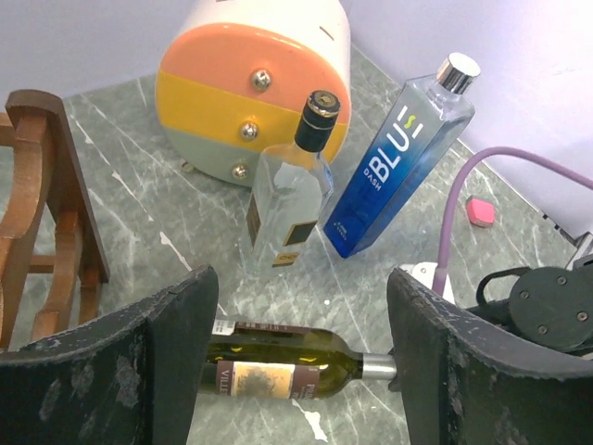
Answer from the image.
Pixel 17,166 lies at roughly 0.256 m from the camera.
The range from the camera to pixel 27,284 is 0.459 m.
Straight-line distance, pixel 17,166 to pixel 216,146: 0.282 m.
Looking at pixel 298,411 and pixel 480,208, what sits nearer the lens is pixel 298,411.
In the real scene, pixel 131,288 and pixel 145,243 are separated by 0.064 m, point to point.
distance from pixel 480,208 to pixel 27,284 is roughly 0.674 m
